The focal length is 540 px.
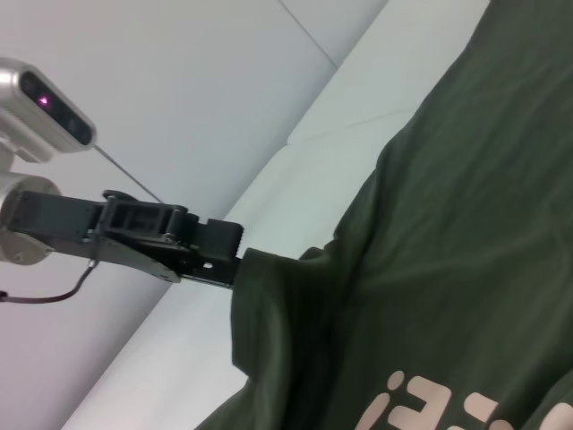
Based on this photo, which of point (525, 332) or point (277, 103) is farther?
point (277, 103)

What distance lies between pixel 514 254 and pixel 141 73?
0.65 m

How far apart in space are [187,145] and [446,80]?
0.43m

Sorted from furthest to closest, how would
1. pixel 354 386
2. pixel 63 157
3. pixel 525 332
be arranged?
pixel 63 157
pixel 354 386
pixel 525 332

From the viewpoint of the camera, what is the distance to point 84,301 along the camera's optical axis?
0.79 meters

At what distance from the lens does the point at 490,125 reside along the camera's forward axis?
1.495 feet

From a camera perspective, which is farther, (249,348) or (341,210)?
(341,210)

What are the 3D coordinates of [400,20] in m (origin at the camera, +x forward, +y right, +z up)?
(0.873, 0.174, 0.314)

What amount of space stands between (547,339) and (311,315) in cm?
17.1

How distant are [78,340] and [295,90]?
532 mm

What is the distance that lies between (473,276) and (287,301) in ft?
0.40

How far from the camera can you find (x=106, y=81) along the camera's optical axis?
798 mm

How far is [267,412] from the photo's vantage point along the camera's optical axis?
1.145ft

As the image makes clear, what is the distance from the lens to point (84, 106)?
785 millimetres

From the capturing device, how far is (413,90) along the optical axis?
643 mm

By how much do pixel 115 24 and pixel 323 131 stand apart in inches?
13.49

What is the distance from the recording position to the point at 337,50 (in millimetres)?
983

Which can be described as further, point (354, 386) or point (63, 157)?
point (63, 157)

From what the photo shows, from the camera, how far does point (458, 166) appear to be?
0.45 meters

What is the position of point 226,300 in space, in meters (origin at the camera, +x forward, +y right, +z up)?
(0.634, -0.077, -0.098)

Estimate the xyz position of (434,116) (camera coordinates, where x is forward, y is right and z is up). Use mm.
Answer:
(536, 141, 99)

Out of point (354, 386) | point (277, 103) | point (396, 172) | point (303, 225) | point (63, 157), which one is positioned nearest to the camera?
point (354, 386)

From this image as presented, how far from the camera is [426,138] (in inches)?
20.31
